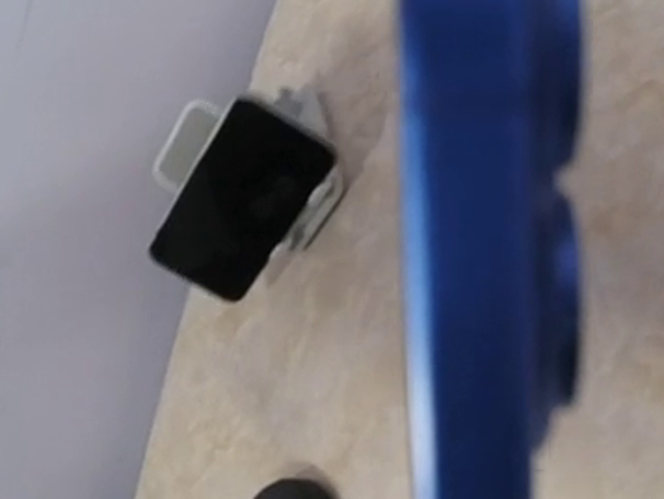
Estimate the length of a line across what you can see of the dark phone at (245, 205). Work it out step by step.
Actual span ≈ 7.0 cm
Edges: (192, 173), (289, 231)
Span in the image = √((289 - 192)² + (231 - 173)²) = 113 px
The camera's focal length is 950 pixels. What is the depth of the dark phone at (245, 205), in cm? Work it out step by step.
Distance = focal length · actual span / span in the image = 950 · 7.0 / 113 = 58.8 cm
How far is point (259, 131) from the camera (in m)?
0.539
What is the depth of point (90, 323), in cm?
75.2
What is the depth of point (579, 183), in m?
0.419
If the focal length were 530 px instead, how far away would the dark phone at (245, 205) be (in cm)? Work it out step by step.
Distance = focal length · actual span / span in the image = 530 · 7.0 / 113 = 32.8 cm
